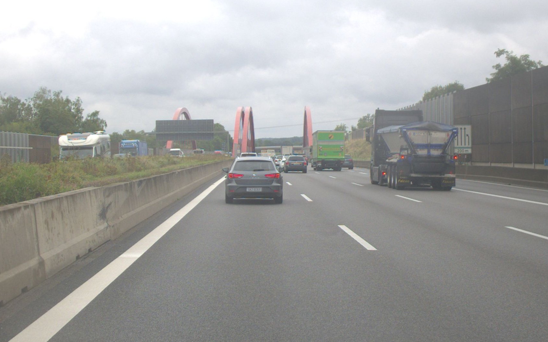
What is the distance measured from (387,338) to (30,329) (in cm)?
307

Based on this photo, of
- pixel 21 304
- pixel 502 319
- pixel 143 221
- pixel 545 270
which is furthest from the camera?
pixel 143 221

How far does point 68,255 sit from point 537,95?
174ft

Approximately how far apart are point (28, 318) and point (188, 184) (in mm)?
27264

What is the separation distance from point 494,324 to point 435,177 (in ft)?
122

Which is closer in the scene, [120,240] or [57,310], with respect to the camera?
[57,310]

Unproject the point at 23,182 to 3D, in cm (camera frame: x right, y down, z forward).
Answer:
(-474, 21, 2080)

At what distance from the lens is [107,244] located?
17.2 metres

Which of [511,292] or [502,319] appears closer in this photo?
[502,319]

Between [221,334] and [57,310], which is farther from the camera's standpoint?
[57,310]

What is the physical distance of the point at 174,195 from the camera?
31398 millimetres

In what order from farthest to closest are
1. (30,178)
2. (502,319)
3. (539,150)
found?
(539,150) > (30,178) > (502,319)

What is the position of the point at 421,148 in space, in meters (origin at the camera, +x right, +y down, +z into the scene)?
(6.08, -0.93, 45.76)

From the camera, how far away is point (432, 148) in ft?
151

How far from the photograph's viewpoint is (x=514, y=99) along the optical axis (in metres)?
69.1

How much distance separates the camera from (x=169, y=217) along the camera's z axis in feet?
83.5

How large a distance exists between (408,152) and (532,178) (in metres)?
9.02

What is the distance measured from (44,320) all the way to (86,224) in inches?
228

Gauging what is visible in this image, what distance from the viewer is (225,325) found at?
9780 millimetres

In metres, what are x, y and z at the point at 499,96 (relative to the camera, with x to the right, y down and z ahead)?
(14.87, -4.89, 73.20)

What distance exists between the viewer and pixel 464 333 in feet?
30.9

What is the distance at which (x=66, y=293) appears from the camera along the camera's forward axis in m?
11.8

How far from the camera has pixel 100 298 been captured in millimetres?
11545
